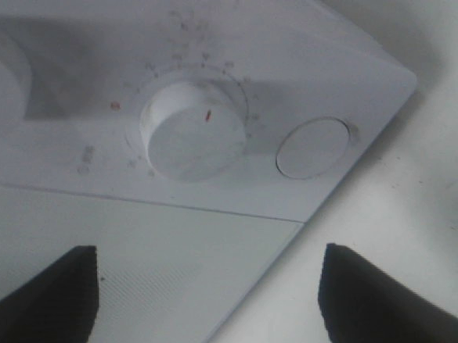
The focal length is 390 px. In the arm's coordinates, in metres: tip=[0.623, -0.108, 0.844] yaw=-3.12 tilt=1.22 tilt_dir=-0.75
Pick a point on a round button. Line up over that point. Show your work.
Round button: at (314, 147)
Spot straight below the gripper: (425, 285)
Error right in the image ≈ -0.011 m
Error up in the image ≈ 0.059 m
Image right, in the arm's axes = (cos(yaw), sin(yaw)) = (cos(-3.12), sin(-3.12)) = (-1.000, -0.022)
Image up, in the arm's axes = (-sin(yaw), cos(yaw)) = (0.022, -1.000)
Move = error right × image right + error up × image up = -0.011 × (-1.000, -0.022) + 0.059 × (0.022, -1.000) = (0.012, -0.059) m
New position = tip + move = (0.623, -0.108) + (0.012, -0.059) = (0.635, -0.167) m
Length of the move = √(0.012² + (-0.059)²) = 0.060 m
Lined up before moving (within 0.02 m)? 0.060 ≥ 0.02, so no
